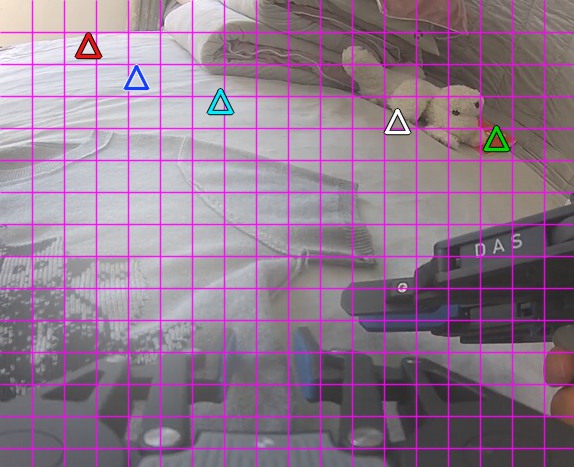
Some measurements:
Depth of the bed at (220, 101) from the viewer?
Approx. 504 millimeters
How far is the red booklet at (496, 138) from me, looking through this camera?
Approx. 652 millimeters
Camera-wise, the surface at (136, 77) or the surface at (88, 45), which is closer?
The surface at (136, 77)
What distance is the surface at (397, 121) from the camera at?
Approx. 602 millimeters
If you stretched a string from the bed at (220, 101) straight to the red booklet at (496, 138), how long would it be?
Approx. 582 millimeters
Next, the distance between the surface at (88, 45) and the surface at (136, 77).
Approx. 494 millimeters
